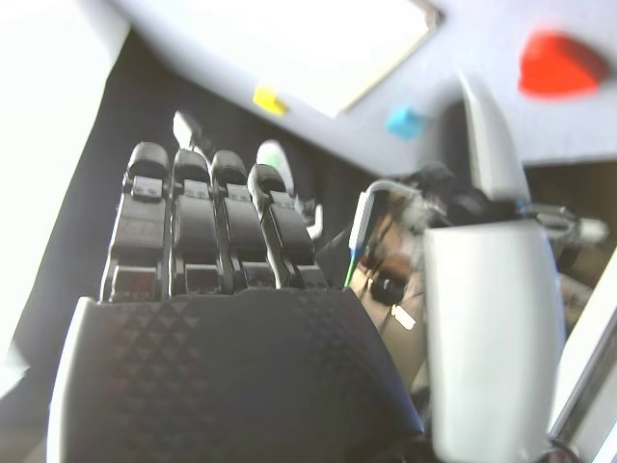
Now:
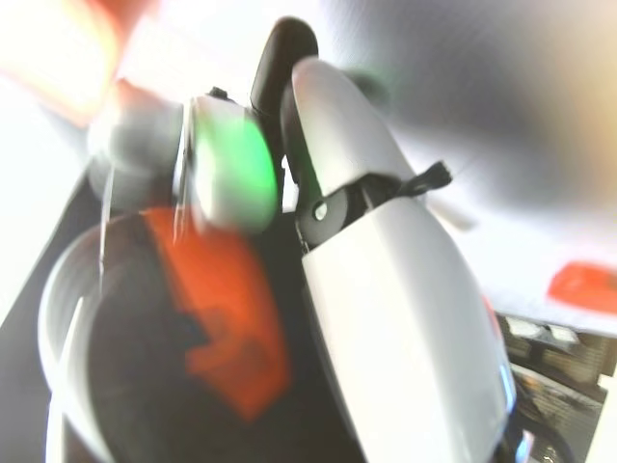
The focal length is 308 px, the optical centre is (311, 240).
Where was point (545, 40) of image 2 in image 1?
out of view
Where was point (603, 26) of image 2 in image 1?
out of view
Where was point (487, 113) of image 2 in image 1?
out of view
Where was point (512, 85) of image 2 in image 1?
out of view
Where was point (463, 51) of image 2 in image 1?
out of view
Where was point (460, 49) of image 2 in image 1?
out of view
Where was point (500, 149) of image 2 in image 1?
out of view
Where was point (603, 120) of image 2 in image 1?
out of view
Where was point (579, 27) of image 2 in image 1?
out of view
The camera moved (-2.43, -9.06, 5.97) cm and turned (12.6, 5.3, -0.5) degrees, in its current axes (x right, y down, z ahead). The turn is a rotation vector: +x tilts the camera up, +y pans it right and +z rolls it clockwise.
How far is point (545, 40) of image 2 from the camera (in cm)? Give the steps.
In image 1: out of view, so can't triangulate
Depth by eye ≈ 7.4 cm
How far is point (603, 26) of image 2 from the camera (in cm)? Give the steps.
In image 1: out of view, so can't triangulate
Depth by eye ≈ 6.6 cm
